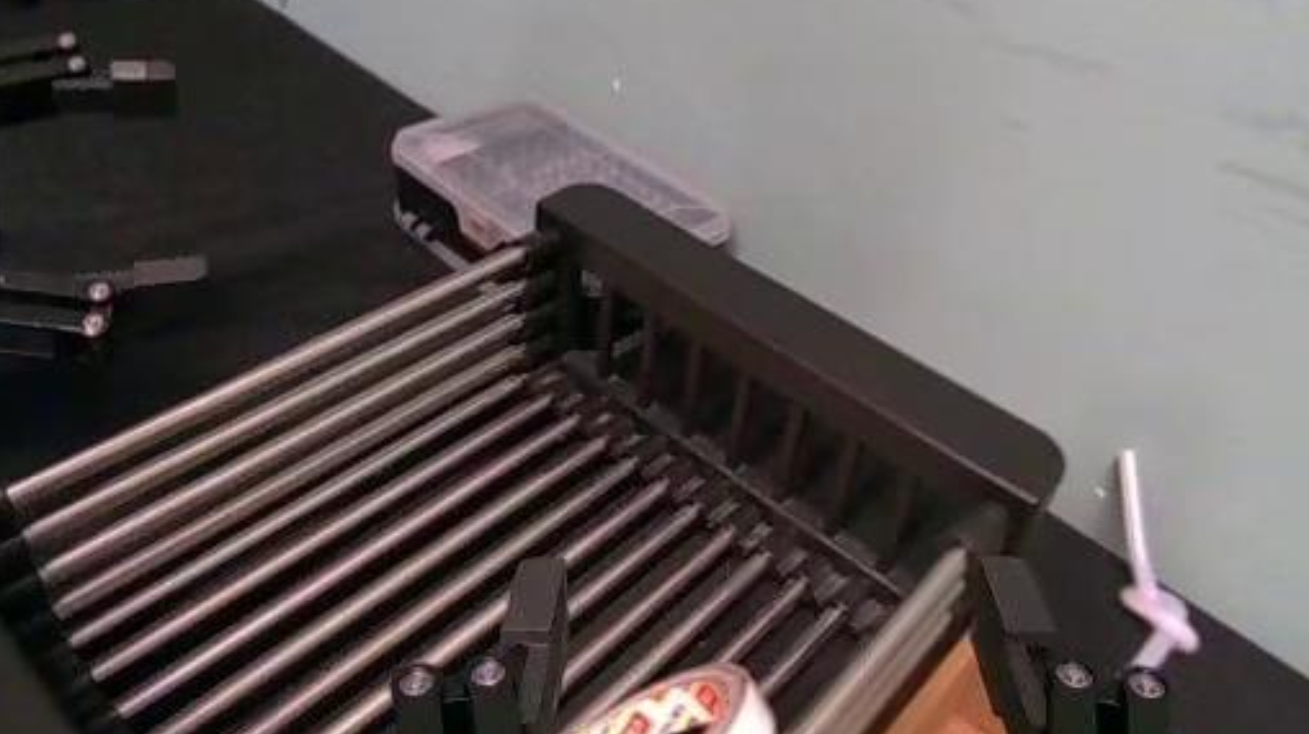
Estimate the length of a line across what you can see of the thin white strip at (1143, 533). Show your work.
Real size ≈ 7.6 cm
Opposite edges: (1128, 449), (1166, 659)
Size in the image = sqrt((1166 - 1128)^2 + (659 - 449)^2) = 213 px
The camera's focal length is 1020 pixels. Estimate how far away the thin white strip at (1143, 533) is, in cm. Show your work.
Depth = focal length * real size / size in the image = 1020 * 7.6 / 213 = 36.4 cm
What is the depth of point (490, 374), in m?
0.401
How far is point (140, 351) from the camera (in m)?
0.423
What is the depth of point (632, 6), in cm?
49.0
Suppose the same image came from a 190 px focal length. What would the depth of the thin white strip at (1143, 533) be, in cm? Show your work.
Depth = focal length * real size / size in the image = 190 * 7.6 / 213 = 6.8 cm
